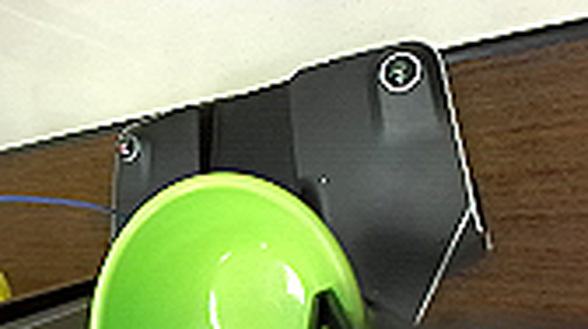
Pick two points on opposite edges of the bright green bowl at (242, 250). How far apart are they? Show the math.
True size ~ 11.2 cm
Edges: (110, 250), (341, 250)
Size in the image = 341 - 110 = 231 px
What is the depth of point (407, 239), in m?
0.41
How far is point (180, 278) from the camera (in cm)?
17.7
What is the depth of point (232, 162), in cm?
59.6
